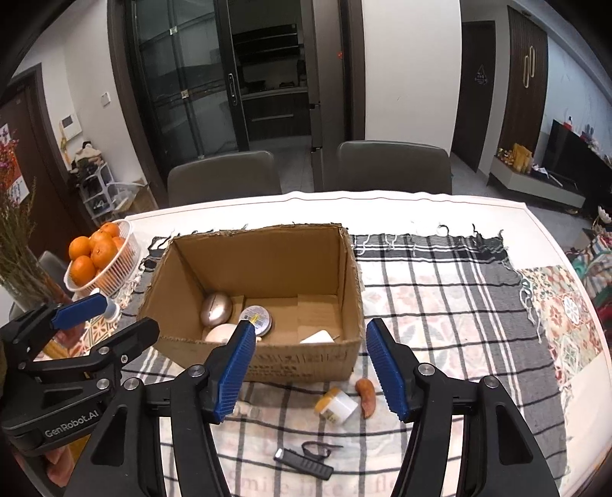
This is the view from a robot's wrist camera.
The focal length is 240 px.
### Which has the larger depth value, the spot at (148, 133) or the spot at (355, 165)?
The spot at (148, 133) is further away.

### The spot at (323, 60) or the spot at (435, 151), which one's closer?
Looks like the spot at (435, 151).

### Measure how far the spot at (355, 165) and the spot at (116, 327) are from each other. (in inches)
Close to 28.2 inches.

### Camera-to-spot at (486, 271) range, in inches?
I'd say 15.2 inches.

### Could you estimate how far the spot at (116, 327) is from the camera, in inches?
That's 13.7 inches.

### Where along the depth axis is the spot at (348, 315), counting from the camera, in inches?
Its depth is about 10.5 inches.

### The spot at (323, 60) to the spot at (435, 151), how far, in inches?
41.3 inches

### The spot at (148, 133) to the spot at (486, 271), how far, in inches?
About 78.3 inches apart.

